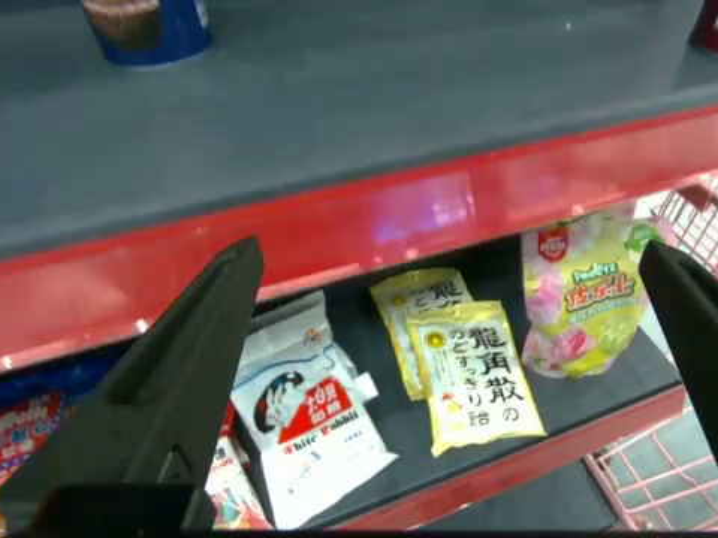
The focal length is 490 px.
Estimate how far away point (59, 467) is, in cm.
6.8
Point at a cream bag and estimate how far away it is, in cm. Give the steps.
Location: (482, 378)
Endpoints: (424, 383), (519, 364)
Size in pixels = √((519 − 424)² + (383 − 364)²) = 97 px
Actual size ≈ 12.0 cm
Distance = focal length × actual size / size in pixels = 490 × 12.0 / 97 = 60.6 cm
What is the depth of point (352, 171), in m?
0.214
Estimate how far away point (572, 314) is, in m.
0.547
